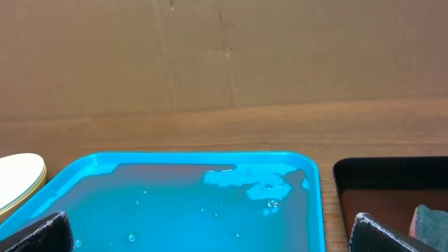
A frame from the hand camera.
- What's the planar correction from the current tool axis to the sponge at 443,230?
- 20.7 cm to the right and 12.4 cm down, then it's aligned.
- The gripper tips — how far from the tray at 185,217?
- That's about 28.2 cm.
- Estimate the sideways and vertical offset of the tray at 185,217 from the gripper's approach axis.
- The sideways and vertical offset from the gripper's axis to the tray at 185,217 is 3.1 cm to the left and 18.8 cm down.
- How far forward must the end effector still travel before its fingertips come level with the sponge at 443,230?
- Roughly 12.3 cm ahead of the tips.
